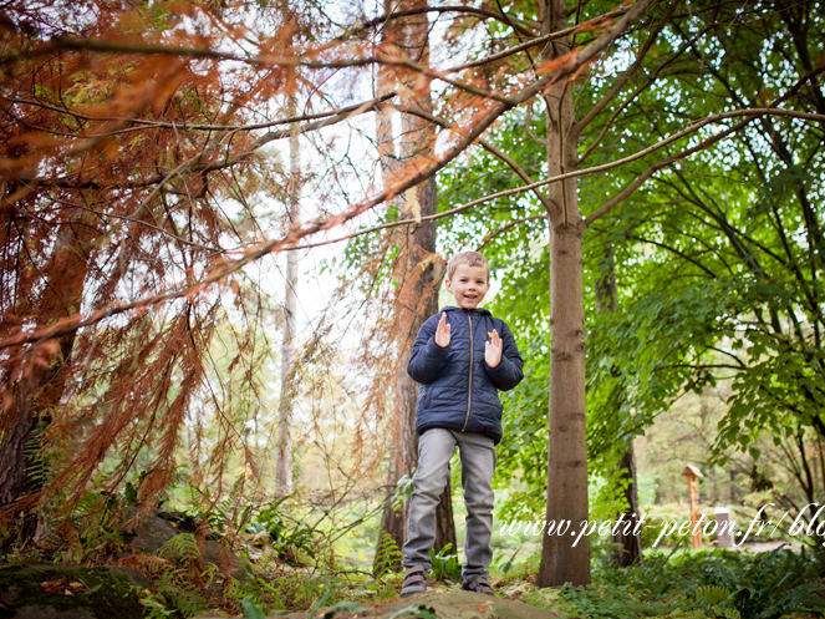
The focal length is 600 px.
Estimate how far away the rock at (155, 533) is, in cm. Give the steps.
Edge pixels: (165, 519), (136, 551)
True span ≈ 25.8 cm
Apparent span = √((165 - 136)² + (551 - 519)²) = 43 px
Depth = focal length × true span / apparent span = 600 × 25.8 / 43 = 360.0 cm
